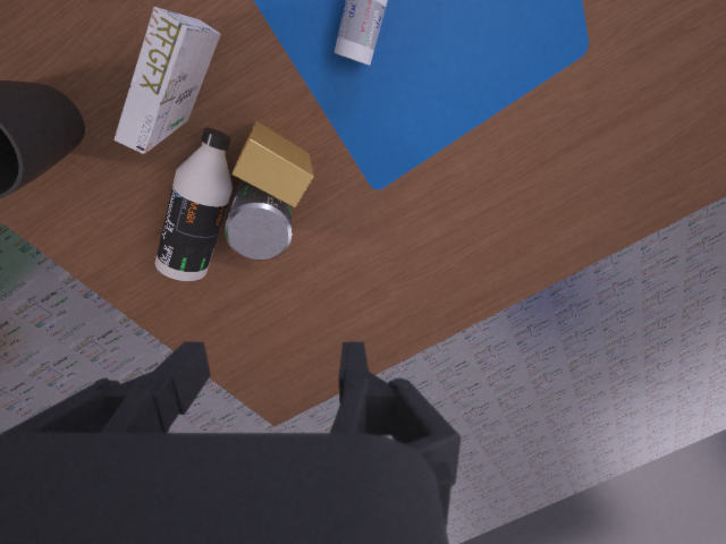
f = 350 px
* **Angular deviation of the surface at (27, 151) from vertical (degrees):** 1
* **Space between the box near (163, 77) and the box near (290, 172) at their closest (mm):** 67
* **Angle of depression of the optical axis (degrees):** 56
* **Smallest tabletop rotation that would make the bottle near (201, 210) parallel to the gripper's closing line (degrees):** 63
